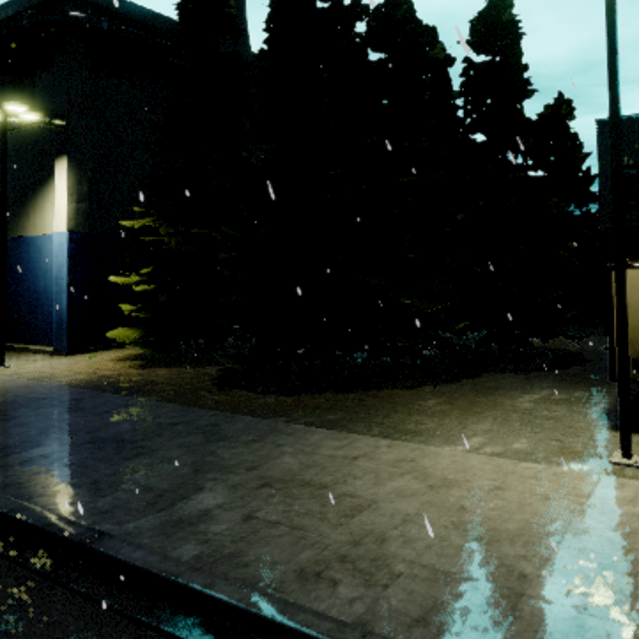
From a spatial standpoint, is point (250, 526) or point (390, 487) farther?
point (390, 487)

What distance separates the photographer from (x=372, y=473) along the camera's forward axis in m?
9.97

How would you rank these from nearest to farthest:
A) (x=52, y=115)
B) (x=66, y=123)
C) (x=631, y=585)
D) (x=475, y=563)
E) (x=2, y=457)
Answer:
(x=631, y=585) < (x=475, y=563) < (x=2, y=457) < (x=66, y=123) < (x=52, y=115)

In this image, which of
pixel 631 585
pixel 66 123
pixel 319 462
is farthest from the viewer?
pixel 66 123

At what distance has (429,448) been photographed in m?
11.0

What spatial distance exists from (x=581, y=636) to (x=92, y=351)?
82.0ft

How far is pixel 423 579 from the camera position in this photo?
22.0 ft

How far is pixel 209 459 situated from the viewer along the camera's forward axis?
37.3 ft

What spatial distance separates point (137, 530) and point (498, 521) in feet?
16.0

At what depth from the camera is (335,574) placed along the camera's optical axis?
7023 millimetres

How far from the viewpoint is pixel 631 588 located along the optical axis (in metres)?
6.05

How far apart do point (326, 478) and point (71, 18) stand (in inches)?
919

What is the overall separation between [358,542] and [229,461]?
407 cm

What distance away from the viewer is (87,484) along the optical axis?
1062cm

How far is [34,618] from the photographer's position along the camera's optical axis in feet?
24.2

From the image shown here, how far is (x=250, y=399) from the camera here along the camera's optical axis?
54.4 ft

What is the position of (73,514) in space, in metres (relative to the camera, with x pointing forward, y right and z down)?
(9.44, -3.40, 2.69)

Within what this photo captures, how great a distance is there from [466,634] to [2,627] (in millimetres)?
4965

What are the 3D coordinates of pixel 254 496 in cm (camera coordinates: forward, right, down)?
(947, -89, 262)

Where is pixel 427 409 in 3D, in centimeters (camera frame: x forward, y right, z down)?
(1427, 277, 217)

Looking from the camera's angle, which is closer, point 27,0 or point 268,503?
point 268,503

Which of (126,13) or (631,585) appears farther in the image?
(126,13)

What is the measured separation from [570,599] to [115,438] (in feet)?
32.3
